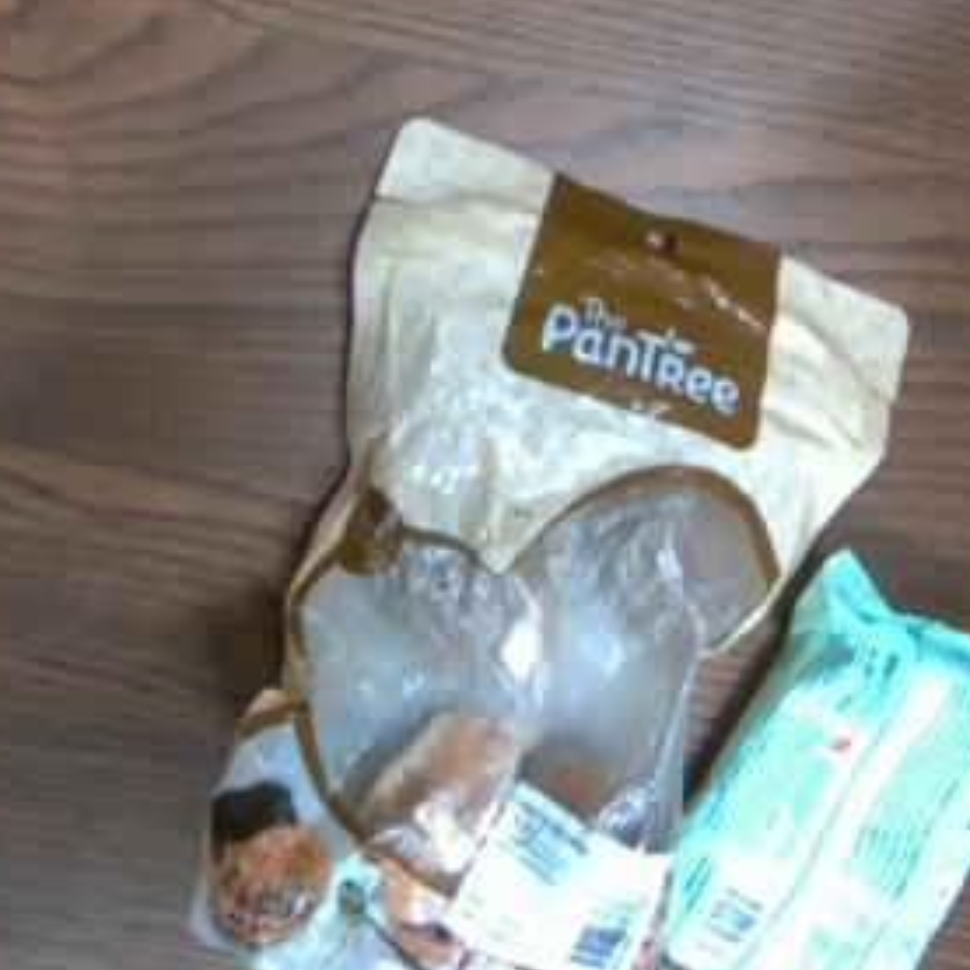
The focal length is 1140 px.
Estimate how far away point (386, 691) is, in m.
0.291
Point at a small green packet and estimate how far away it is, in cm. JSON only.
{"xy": [866, 768], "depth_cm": 30.4}
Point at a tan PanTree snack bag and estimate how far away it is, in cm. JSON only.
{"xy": [625, 379], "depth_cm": 28.6}
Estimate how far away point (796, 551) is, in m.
0.304
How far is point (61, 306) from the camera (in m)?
0.307
